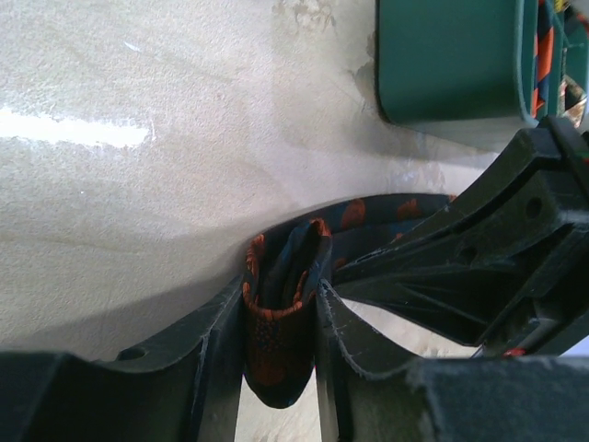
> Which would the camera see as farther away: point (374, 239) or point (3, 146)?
point (374, 239)
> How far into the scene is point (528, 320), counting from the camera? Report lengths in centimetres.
14.6
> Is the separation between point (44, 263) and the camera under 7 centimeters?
No.
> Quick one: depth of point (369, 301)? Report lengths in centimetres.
20.1
